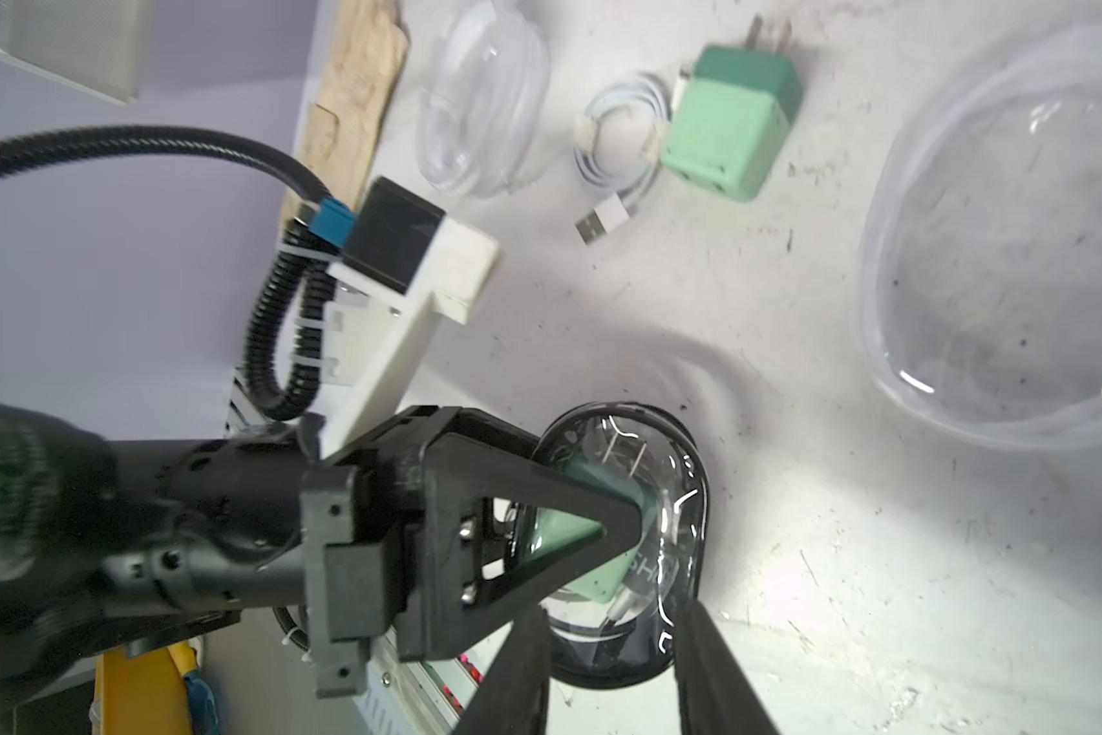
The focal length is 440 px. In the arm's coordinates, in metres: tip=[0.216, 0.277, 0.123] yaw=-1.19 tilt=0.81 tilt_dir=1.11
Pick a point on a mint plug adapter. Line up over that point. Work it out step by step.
Mint plug adapter: pixel (597, 572)
Spot straight below the gripper: (755, 533)
Error right in the image ~ -0.048 m
Error up in the image ~ -0.013 m
Image right, in the arm's axes = (cos(yaw), sin(yaw)) = (cos(-1.19), sin(-1.19)) = (0.372, -0.928)
Image up, in the arm's axes = (-sin(yaw), cos(yaw)) = (0.928, 0.372)
Move = error right * image right + error up * image up = -0.048 * (0.372, -0.928) + (-0.013) * (0.928, 0.372) = (-0.030, 0.040) m
Goal = tip + move = (0.216, 0.277) + (-0.030, 0.040) = (0.186, 0.317) m
Length of the move = sqrt((-0.030)**2 + 0.040**2) = 0.050 m
Lined up before moving (within 0.02 m)? 0.050 >= 0.02, so no
